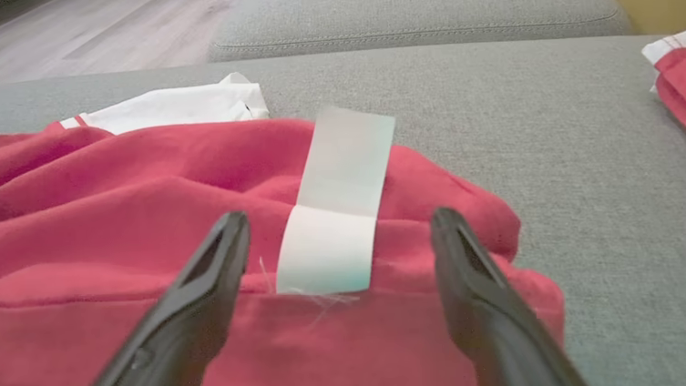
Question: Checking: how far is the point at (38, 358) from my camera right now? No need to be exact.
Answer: around 0.13 meters

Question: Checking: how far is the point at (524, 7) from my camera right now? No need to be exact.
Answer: around 0.53 meters

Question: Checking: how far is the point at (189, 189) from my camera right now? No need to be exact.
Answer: around 0.15 meters

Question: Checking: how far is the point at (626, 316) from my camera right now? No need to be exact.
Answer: around 0.16 meters

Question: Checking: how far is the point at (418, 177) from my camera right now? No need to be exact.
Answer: around 0.15 meters

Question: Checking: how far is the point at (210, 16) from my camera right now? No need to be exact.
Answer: around 1.87 meters

